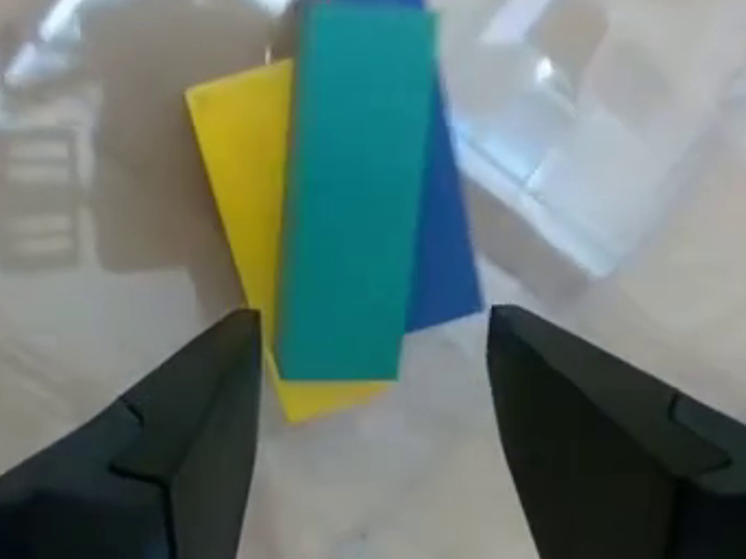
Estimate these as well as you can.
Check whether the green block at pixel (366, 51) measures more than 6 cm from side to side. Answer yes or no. no
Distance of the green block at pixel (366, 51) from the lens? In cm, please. 13.8
